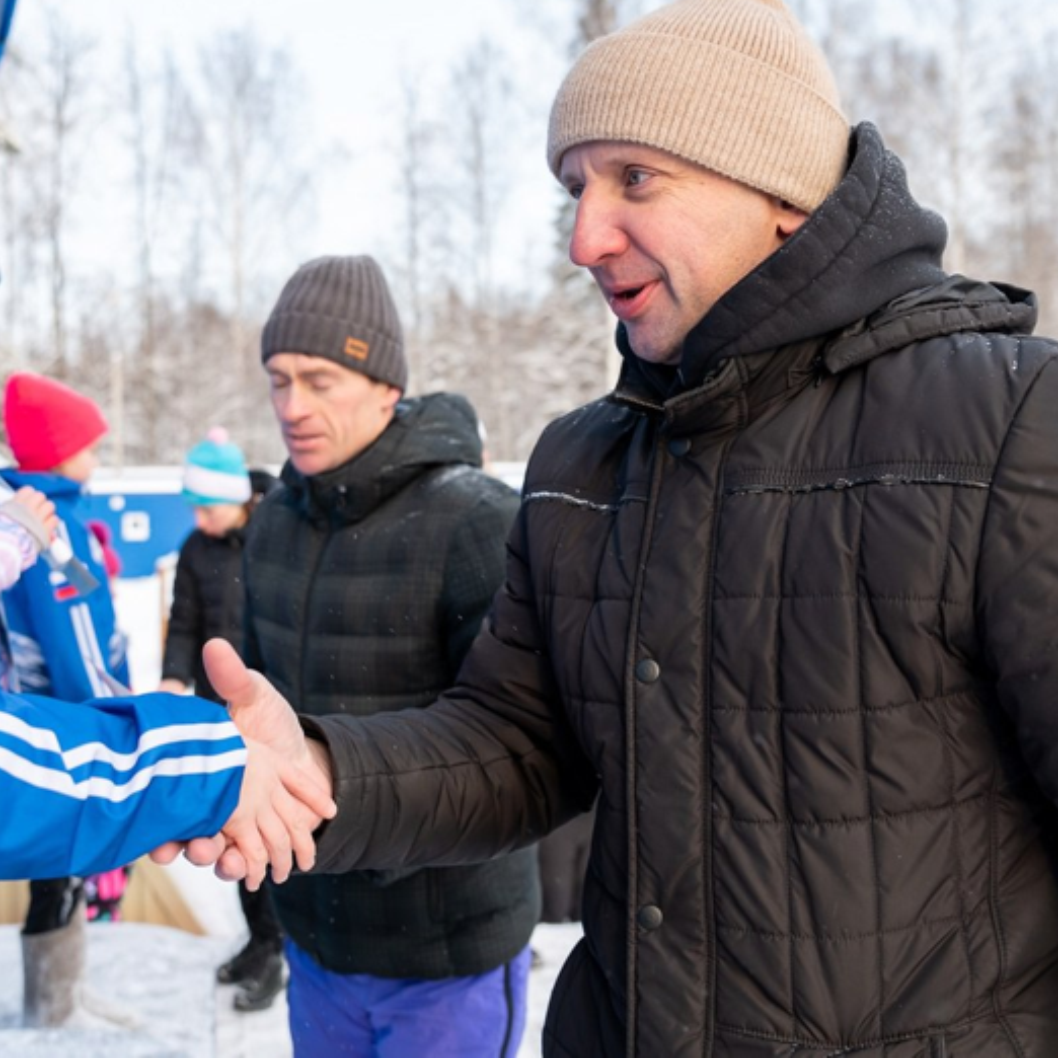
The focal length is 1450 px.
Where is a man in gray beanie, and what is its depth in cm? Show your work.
Pixel: (371, 647)
Endpoints: (345, 262), (408, 1052)
Span in pixels = √((408 - 345)² + (1052 - 262)²) = 793 px
Actual span ≈ 109.0 cm
Distance from the camera = focal length · actual span / span in pixels = 1450 · 109.0 / 793 = 199.3 cm
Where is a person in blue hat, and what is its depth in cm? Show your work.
Pixel: (183, 657)
Endpoints: (205, 436), (250, 1008)
Span in pixels = √((250 - 205)² + (1008 - 436)²) = 574 px
Actual span ≈ 152.0 cm
Distance from the camera = focal length · actual span / span in pixels = 1450 · 152.0 / 574 = 384.0 cm
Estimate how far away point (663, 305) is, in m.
1.380
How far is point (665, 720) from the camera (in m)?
1.270
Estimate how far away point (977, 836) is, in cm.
119.5
